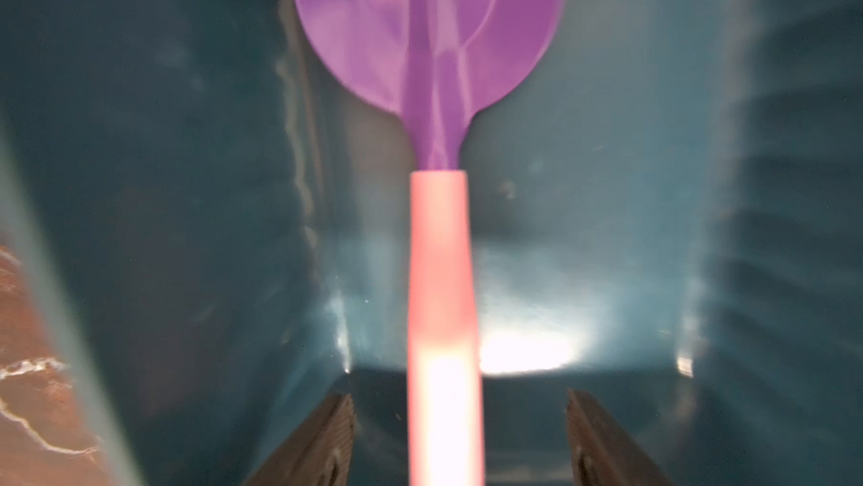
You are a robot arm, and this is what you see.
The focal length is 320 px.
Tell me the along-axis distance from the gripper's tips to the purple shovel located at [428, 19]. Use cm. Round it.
4 cm.

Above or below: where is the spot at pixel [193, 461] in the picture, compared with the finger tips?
Below.

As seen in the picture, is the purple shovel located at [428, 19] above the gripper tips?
Yes.

